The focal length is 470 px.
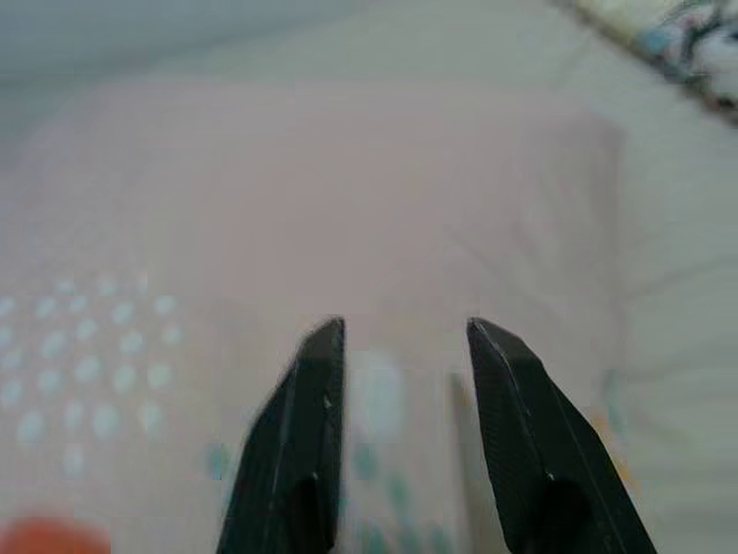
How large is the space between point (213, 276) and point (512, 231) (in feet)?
0.48

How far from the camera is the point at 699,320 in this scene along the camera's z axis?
0.873 feet

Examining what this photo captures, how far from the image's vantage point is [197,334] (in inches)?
7.34

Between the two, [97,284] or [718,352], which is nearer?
[97,284]

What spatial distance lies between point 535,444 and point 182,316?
156mm

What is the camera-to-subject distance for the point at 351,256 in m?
0.20

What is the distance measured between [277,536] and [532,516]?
4.0cm

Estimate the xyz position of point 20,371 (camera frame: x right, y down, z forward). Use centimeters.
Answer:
(-13.6, 3.9, 18.1)

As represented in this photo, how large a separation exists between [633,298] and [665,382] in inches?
2.29

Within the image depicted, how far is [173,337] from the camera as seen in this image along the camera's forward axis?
0.610ft

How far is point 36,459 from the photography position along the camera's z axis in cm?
16.3

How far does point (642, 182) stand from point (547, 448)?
14.48 inches

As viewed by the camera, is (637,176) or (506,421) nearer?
(506,421)

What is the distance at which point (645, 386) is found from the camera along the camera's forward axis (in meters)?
0.24

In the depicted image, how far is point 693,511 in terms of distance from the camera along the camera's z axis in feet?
0.65

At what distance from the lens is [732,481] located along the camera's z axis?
8.00 inches

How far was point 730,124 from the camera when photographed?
408 mm

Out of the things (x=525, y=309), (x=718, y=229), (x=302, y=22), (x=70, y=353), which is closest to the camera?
(x=70, y=353)

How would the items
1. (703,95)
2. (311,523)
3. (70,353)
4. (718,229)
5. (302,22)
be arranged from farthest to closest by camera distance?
(302,22) → (703,95) → (718,229) → (70,353) → (311,523)

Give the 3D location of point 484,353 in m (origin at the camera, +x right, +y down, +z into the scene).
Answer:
(0.025, 0.018, 0.099)

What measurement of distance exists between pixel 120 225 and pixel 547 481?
213mm

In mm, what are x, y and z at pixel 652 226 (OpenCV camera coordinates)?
(201, -31, 329)
